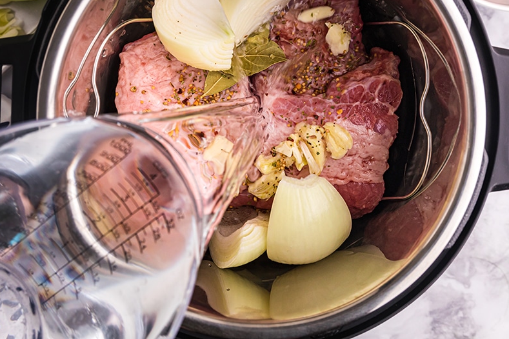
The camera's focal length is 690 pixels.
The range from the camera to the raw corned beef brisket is 48.9 cm.
